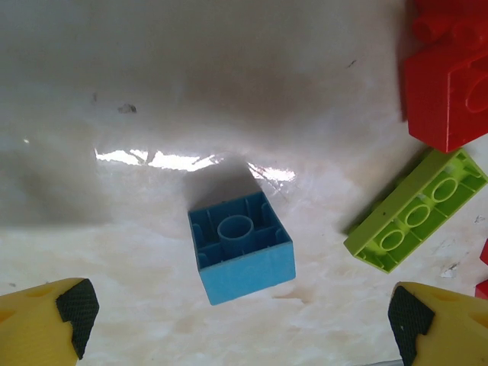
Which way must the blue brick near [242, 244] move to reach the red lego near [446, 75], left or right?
right
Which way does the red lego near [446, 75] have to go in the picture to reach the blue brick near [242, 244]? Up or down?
down
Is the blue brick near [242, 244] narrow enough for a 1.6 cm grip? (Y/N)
N
